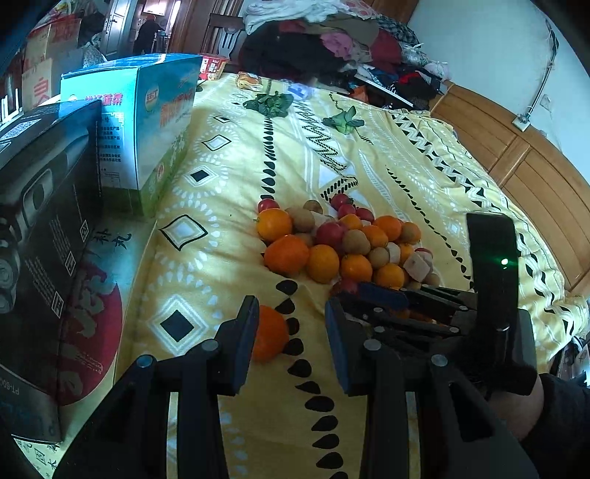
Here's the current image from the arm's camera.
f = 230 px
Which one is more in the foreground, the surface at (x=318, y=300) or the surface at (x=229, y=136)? surface at (x=318, y=300)
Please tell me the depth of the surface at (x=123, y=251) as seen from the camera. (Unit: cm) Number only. 12.9
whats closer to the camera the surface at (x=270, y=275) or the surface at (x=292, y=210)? surface at (x=270, y=275)
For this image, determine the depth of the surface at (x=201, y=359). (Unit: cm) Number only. 6.5
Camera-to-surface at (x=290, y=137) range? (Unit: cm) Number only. 40.5
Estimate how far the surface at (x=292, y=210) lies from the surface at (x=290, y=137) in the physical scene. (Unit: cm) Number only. 23.8
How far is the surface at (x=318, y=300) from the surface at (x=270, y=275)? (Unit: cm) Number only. 4.7
